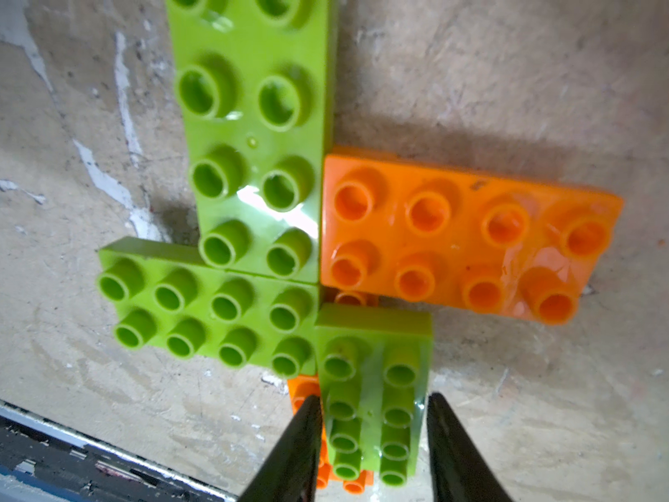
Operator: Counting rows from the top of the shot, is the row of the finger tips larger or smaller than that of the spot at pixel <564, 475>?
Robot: smaller
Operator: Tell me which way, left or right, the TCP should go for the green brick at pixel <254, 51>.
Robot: left
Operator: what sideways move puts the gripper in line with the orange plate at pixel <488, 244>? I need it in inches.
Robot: right 1.0
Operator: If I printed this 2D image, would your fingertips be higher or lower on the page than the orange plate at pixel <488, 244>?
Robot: lower
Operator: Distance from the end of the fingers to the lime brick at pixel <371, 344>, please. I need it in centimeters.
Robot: 3.3
